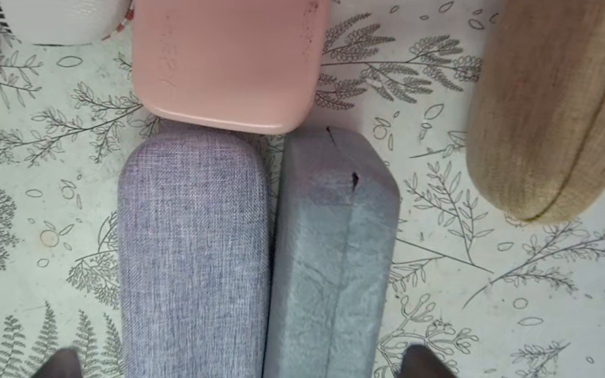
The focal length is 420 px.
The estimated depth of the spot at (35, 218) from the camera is 7.1 inches.
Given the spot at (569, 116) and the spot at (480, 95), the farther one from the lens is the spot at (480, 95).
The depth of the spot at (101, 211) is 7.4 inches.
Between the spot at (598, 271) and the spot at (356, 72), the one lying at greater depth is the spot at (598, 271).
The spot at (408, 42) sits 7.0 inches from the camera.
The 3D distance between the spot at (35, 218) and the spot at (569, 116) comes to 8.1 inches.
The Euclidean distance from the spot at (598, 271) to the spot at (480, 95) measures 4.5 inches.
